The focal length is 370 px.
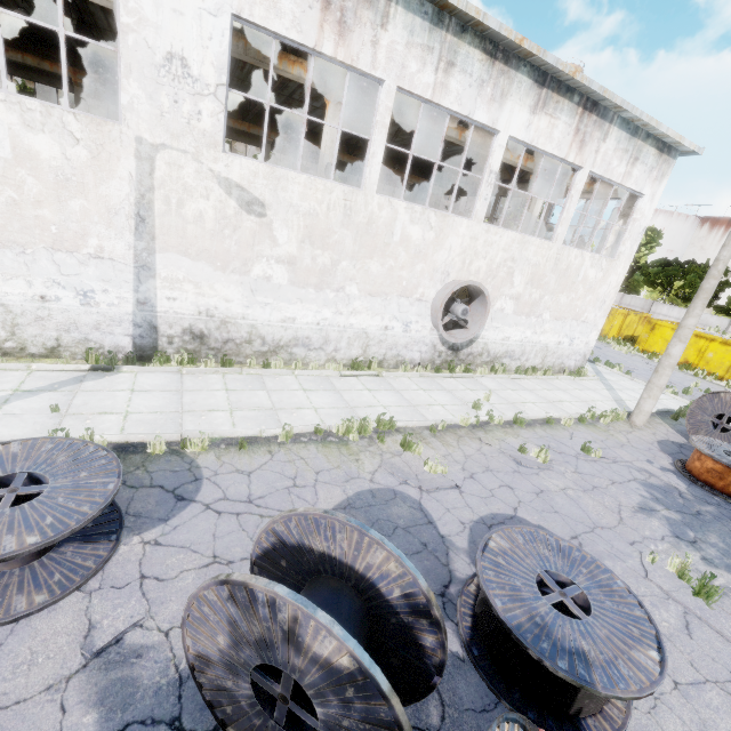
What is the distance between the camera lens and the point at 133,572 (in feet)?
14.6

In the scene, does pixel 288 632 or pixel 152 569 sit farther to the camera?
pixel 152 569

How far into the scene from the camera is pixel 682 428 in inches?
535

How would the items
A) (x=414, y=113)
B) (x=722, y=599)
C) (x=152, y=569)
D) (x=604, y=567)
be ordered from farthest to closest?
(x=414, y=113), (x=722, y=599), (x=604, y=567), (x=152, y=569)

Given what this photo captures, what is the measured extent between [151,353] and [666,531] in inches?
496

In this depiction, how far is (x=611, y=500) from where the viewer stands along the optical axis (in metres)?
8.11

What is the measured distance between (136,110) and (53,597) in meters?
8.84

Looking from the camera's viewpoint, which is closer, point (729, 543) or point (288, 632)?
point (288, 632)

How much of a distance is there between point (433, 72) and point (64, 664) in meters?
13.3

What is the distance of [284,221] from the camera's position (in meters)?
9.73

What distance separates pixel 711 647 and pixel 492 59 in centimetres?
1363

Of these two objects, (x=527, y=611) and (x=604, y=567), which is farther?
(x=604, y=567)

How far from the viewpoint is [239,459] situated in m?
6.81

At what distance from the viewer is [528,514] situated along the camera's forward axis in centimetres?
692

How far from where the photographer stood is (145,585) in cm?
435

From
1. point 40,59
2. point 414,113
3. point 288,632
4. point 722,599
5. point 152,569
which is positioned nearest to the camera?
point 288,632

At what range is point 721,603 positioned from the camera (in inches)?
233

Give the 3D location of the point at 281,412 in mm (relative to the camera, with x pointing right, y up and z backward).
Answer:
(-1997, -1128, -8695)

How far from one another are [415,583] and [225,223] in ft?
29.8

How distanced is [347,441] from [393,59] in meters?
9.57

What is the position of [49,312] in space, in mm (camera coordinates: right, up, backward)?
(-7304, 1228, -8453)

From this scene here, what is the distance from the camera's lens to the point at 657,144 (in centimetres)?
1409

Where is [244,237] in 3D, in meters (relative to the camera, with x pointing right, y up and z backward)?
(-3.13, 3.34, -9.49)
